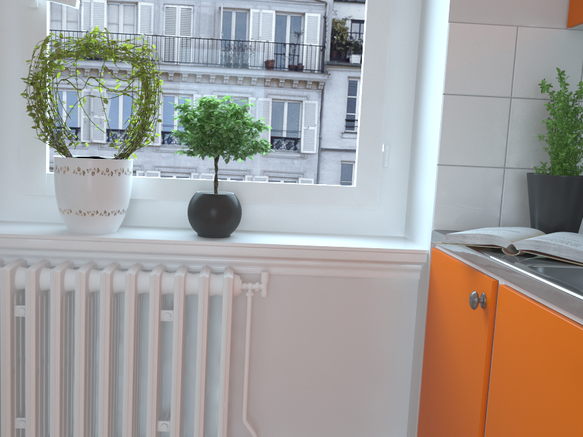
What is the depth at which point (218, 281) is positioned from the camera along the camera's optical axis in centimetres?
159

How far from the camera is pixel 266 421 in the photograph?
174cm

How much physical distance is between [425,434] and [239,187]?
0.88 m

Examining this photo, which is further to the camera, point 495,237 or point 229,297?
point 229,297

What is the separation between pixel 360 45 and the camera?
70.8 inches

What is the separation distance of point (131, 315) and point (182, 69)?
74 cm

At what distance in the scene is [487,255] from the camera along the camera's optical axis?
1258 millimetres

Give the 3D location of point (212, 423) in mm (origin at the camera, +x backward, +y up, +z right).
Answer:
(-1731, -603, -231)

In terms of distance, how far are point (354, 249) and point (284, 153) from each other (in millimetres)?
393

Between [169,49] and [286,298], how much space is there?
82cm

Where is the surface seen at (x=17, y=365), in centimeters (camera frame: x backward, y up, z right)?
(-158, -40, -74)

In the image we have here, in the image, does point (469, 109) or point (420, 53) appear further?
point (420, 53)

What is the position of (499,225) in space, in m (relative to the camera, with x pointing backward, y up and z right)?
(-1.64, -0.02, 0.57)

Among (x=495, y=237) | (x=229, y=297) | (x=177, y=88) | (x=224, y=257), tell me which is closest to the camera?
(x=495, y=237)

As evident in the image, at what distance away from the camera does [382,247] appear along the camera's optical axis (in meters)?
1.64

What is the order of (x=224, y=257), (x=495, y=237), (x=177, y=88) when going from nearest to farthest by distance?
(x=495, y=237) → (x=224, y=257) → (x=177, y=88)

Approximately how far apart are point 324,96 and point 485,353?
914 millimetres

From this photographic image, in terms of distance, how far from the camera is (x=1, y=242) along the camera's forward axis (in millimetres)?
1562

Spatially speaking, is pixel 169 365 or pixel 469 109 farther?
pixel 169 365

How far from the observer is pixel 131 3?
68.1 inches

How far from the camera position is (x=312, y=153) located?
1827 mm

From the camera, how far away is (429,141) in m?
1.68

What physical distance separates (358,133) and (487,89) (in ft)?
1.31
